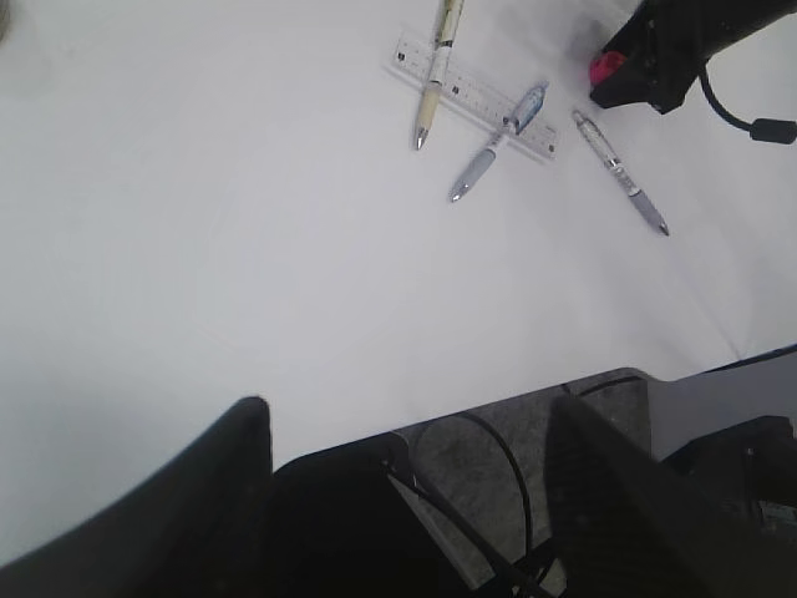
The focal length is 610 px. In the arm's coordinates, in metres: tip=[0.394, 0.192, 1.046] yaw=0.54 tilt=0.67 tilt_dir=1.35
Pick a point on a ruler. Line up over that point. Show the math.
Ruler: at (466, 94)
Going straight down, the gripper lands at: (178, 368)
Error right in the image ≈ 0.215 m
Error up in the image ≈ 0.217 m
Image right, in the arm's axes = (cos(yaw), sin(yaw)) = (cos(0.54), sin(0.54)) = (0.858, 0.514)
Image up, in the arm's axes = (-sin(yaw), cos(yaw)) = (-0.514, 0.858)
Move = error right * image right + error up * image up = 0.215 * (0.858, 0.514) + 0.217 * (-0.514, 0.858) = (0.073, 0.297) m
Target = tip + move = (0.394, 0.192) + (0.073, 0.297) = (0.467, 0.489) m
Distance to move = sqrt(0.073^2 + 0.297^2) = 0.306 m
Lined up before moving (within 0.02 m)? 0.306 >= 0.02, so no
